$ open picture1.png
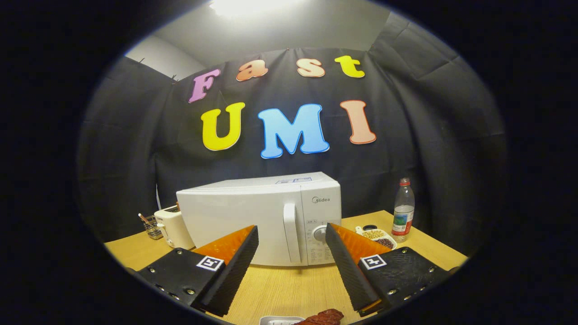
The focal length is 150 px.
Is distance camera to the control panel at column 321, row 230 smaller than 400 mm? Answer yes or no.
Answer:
Yes
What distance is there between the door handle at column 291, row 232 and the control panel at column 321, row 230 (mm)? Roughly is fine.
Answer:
56 mm
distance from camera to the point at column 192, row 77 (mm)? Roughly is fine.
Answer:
802 mm
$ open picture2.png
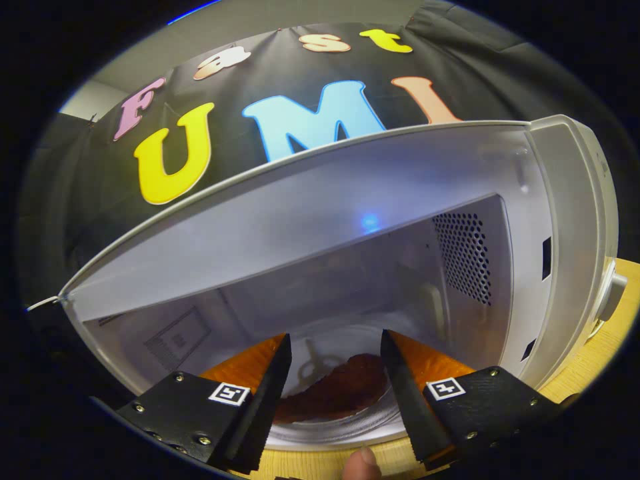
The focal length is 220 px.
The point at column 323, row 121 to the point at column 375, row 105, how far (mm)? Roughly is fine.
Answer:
157 mm
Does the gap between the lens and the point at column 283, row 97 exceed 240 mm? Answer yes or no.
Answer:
Yes
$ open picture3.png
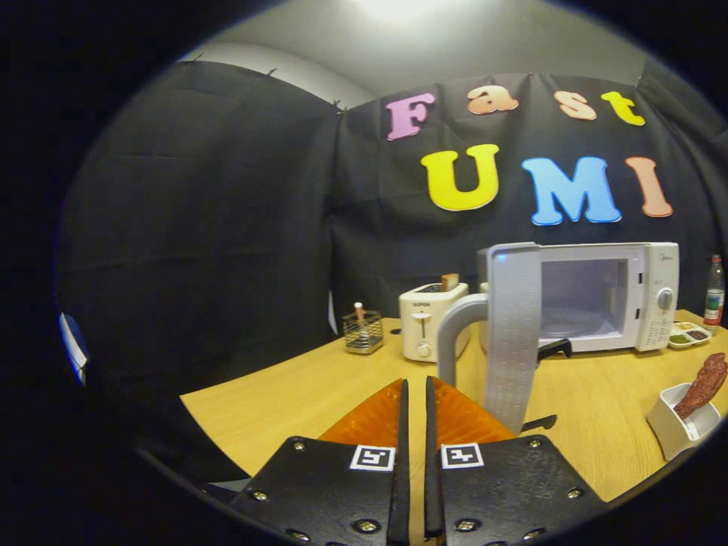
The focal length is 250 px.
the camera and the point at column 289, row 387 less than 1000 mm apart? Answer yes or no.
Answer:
Yes
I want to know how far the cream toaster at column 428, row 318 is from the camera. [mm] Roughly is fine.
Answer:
448 mm
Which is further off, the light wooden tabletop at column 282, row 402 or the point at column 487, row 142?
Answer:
The point at column 487, row 142
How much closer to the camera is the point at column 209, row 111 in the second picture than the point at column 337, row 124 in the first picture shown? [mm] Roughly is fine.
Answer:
242 mm
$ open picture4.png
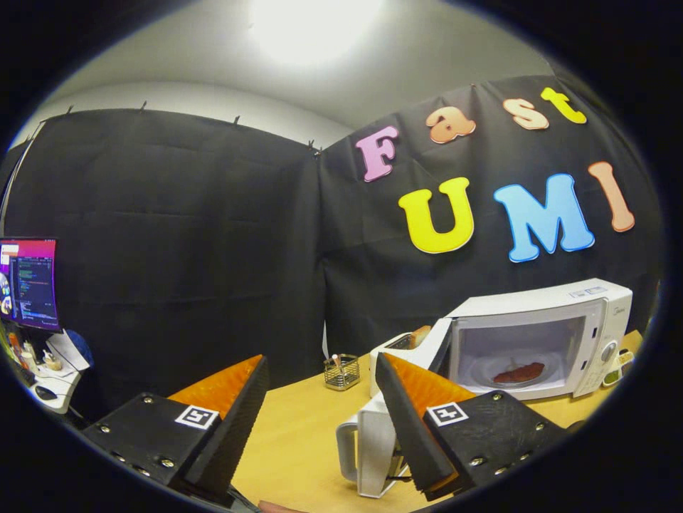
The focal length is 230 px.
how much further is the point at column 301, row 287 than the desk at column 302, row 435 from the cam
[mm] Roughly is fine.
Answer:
712 mm
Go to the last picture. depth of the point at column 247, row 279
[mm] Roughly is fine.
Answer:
894 mm
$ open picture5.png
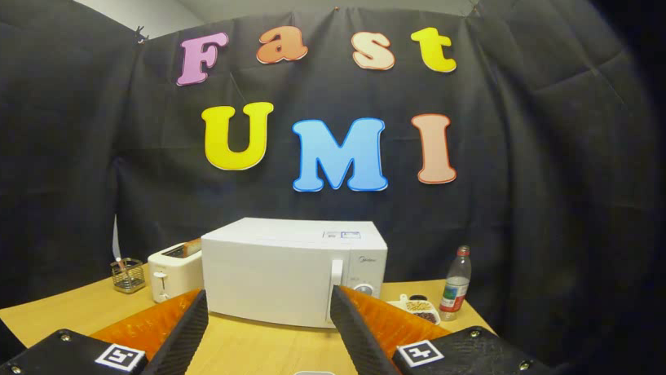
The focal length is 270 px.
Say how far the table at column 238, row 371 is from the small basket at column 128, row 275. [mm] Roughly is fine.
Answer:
502 mm
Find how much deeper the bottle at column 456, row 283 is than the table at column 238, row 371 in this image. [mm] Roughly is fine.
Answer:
192 mm
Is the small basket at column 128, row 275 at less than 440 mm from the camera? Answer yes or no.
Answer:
No
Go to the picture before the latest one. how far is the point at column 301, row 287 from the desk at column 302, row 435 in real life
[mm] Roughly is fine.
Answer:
765 mm
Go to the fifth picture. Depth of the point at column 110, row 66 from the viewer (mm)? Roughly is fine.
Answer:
817 mm
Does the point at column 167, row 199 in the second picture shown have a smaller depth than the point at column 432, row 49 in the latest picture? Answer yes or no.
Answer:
Yes
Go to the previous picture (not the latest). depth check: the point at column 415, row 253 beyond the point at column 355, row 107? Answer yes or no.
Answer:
No
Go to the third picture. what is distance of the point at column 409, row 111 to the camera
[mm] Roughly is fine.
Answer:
952 mm
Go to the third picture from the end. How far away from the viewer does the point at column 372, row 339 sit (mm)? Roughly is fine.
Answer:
601 mm
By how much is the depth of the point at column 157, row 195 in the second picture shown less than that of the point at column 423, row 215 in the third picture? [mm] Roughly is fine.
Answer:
439 mm
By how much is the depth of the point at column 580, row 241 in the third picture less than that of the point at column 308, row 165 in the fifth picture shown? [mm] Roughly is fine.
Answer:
389 mm
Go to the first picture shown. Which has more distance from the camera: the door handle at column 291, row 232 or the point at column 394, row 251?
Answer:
The door handle at column 291, row 232
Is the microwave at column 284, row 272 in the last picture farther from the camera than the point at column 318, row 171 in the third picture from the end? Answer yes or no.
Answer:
No
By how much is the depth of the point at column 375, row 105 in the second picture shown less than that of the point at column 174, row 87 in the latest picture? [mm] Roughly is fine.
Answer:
535 mm
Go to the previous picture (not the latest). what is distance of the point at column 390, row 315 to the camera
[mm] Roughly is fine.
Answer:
913 mm
